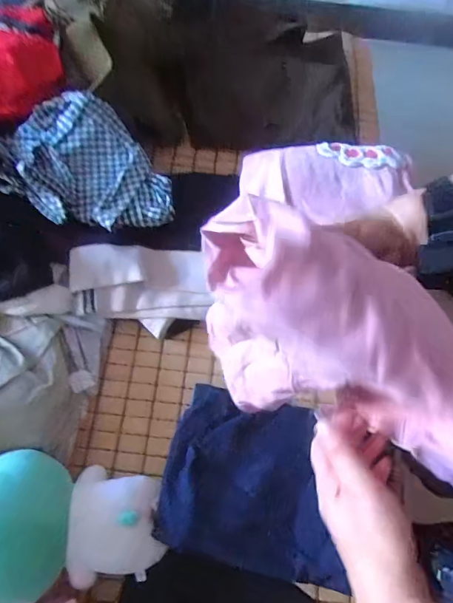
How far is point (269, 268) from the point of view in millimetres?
206

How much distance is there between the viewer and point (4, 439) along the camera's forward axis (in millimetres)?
486

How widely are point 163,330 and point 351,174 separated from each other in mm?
369

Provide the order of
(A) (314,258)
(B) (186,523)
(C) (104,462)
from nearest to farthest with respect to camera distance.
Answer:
(A) (314,258) < (B) (186,523) < (C) (104,462)

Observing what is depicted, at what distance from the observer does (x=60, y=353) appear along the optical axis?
54.5cm

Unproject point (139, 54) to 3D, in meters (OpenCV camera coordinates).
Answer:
(-0.150, -0.426, 0.716)

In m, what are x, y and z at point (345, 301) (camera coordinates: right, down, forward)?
(0.060, 0.000, 0.212)

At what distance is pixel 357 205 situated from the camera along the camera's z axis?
2.000 ft

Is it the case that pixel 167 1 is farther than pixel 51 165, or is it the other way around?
pixel 167 1

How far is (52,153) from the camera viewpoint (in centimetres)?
60.1

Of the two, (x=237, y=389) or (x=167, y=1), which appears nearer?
(x=237, y=389)

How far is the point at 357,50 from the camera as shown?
774 millimetres

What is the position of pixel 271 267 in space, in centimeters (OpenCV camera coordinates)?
(2.2, -1.7, 20.6)

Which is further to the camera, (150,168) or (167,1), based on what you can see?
(167,1)

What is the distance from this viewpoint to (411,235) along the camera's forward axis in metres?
0.338

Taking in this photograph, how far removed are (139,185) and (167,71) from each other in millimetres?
275

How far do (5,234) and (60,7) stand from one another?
0.376 meters

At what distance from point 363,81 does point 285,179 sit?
1.192 ft

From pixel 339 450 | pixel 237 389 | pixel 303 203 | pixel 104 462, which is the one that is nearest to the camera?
pixel 339 450

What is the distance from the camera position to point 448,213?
334mm

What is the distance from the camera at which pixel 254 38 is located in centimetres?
78.3

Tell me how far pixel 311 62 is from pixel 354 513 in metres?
0.785

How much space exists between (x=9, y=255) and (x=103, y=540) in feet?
1.294
